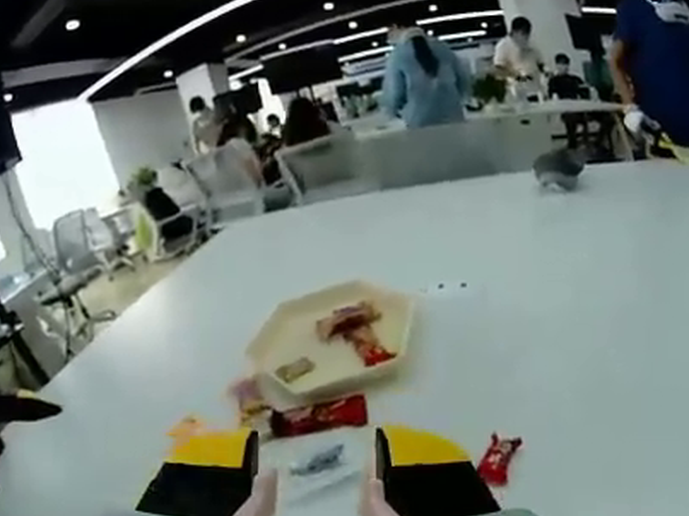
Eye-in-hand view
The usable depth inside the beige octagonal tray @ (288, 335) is 2.9 cm.
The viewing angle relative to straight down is 67°.
